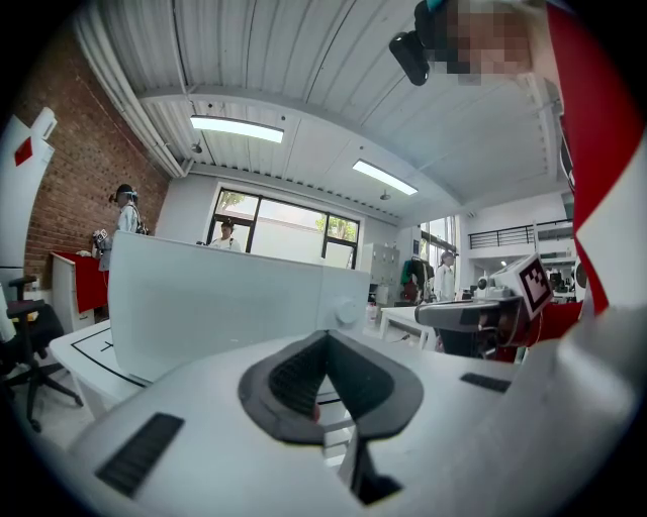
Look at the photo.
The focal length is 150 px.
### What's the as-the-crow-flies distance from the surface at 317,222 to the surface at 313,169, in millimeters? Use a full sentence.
The distance of the surface at 317,222 from the surface at 313,169 is about 1294 mm.

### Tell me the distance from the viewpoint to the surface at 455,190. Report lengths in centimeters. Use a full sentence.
The surface at 455,190 is at a depth of 227 cm.

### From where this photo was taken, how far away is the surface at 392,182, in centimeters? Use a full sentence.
Seen from the camera, the surface at 392,182 lies at a depth of 203 cm.

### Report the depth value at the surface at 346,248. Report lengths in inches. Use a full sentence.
The surface at 346,248 is at a depth of 150 in.

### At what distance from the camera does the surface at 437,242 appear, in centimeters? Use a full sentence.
Measured from the camera, the surface at 437,242 is 529 cm away.

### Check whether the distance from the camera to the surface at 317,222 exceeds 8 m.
no

